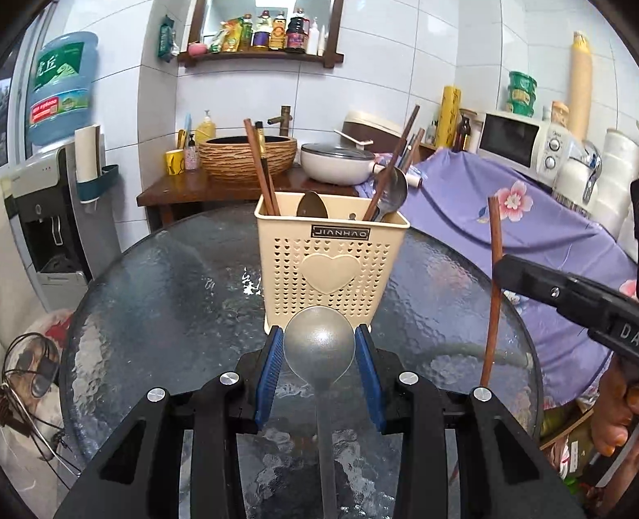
Prompt: what's the real distance the spot at 279,66 to the spoon bowl seen at 320,341
Response: Approximately 1267 millimetres.

Prompt: Determine whether the spoon bowl seen at 320,341 is positioned farther from the camera than the lidded pot seen at 339,161.
Response: No.

Prompt: Compare the depth of the spot at 258,73 and the ladle seen at 393,192. Which is farther?
Response: The spot at 258,73.

Prompt: what depth is the spot at 279,66 at
Response: Approximately 924 millimetres.

Prompt: please estimate depth for the spot at 396,86
Response: Approximately 1064 millimetres.

